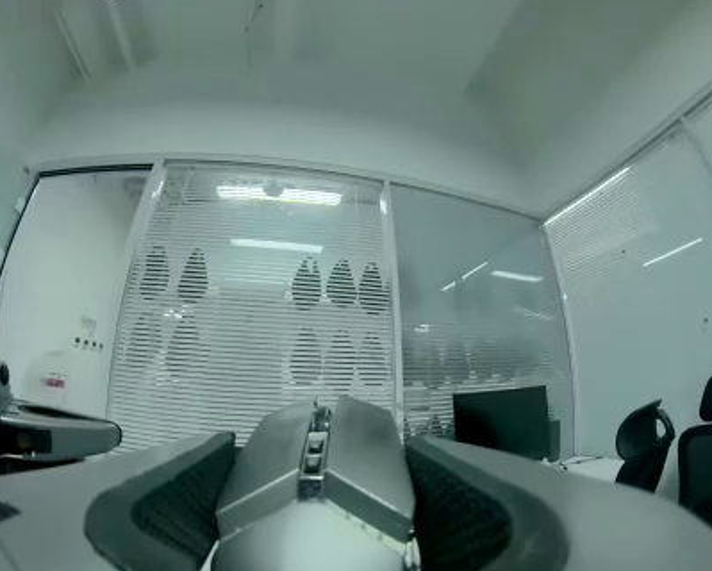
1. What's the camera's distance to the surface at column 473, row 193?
164 centimeters.
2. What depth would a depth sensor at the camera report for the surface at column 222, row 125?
129 centimeters.
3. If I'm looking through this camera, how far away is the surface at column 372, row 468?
8 centimeters.
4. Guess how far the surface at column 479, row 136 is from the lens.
190 centimeters.
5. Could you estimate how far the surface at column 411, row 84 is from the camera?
189 centimeters.
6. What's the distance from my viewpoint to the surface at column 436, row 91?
195 centimeters.
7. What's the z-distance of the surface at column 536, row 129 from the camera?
172 centimeters.
